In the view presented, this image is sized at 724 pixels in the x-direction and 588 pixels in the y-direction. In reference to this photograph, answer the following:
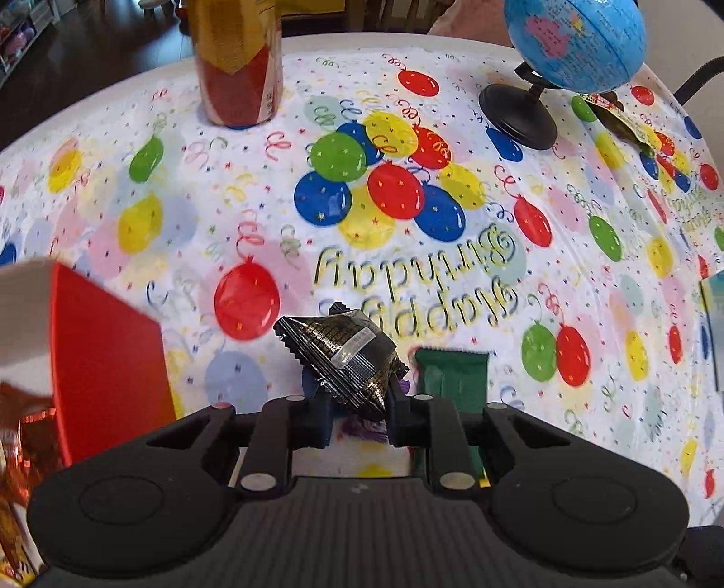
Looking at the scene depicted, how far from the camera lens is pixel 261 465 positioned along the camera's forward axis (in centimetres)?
6.6

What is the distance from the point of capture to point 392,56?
0.31m

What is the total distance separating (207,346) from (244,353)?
2.4 cm

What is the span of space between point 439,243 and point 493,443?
178 mm

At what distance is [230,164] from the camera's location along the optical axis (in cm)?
23.5

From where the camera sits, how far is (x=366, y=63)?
0.968ft

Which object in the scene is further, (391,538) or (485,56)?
(485,56)

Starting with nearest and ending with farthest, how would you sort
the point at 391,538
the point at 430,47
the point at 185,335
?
the point at 391,538
the point at 185,335
the point at 430,47

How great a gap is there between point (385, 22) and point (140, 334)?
6.660 ft

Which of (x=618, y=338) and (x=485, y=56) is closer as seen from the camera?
(x=618, y=338)

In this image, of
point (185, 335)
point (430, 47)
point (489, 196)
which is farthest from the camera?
point (430, 47)

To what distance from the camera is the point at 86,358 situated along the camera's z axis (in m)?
0.10

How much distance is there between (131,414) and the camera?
0.13m

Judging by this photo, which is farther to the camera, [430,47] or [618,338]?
[430,47]

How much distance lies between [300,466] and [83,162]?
0.32 m

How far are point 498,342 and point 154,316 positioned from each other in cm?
23.4

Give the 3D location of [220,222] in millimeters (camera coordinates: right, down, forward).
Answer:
(-96, -55, 219)

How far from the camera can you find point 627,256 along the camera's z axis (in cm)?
26.8

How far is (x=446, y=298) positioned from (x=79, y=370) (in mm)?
213

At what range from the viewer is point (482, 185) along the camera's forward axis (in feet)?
0.86

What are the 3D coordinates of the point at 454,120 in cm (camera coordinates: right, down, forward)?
(9.1, -17.2, 28.1)

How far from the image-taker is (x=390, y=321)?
21.5 centimetres

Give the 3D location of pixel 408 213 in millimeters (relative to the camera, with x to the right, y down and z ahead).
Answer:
(37, -65, 241)
